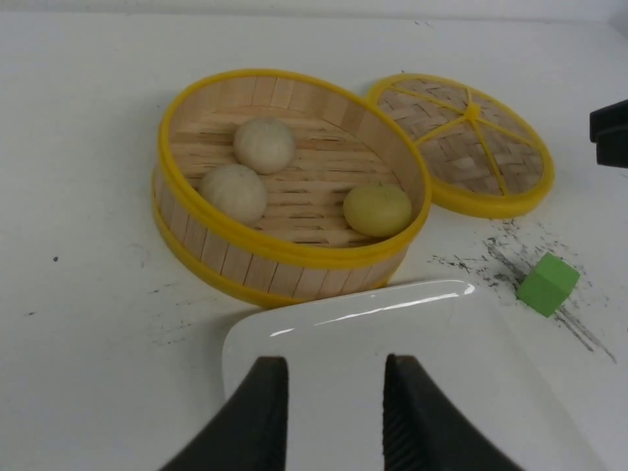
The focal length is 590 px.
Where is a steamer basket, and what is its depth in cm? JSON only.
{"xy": [298, 259], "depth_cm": 41.0}
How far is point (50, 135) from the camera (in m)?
0.50
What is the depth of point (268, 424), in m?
0.09
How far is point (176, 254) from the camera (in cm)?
44.9
